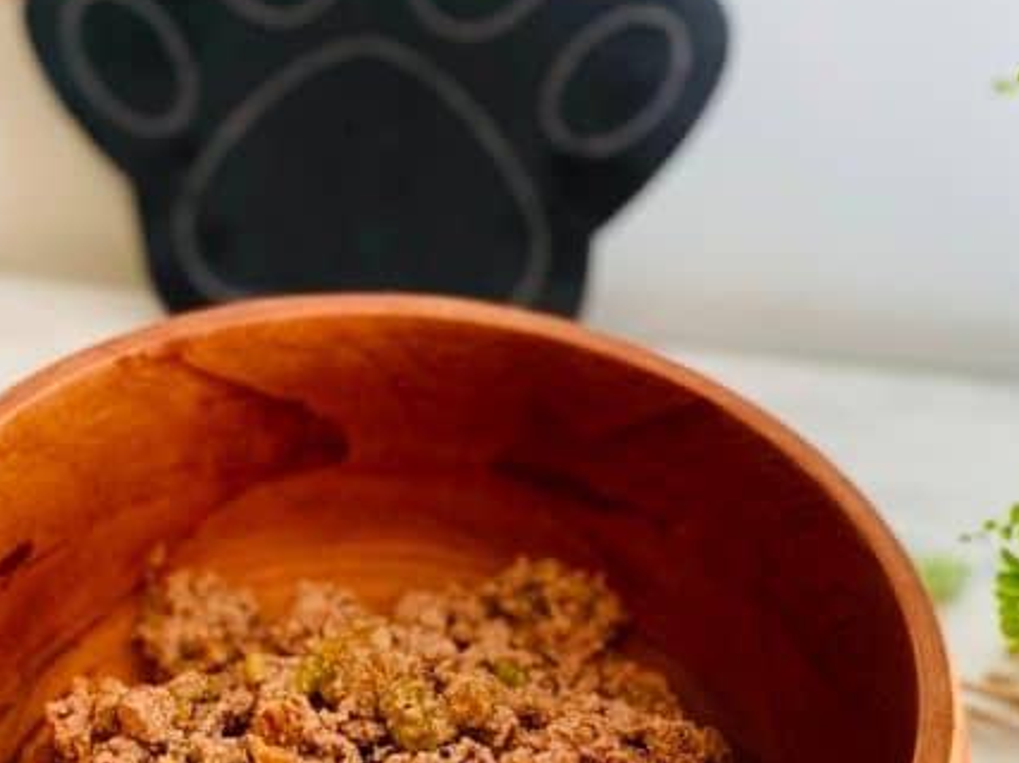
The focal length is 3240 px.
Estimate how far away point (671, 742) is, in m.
0.623
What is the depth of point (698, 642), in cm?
65.9
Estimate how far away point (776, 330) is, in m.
0.796
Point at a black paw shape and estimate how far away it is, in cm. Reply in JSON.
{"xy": [375, 36], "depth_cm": 75.6}
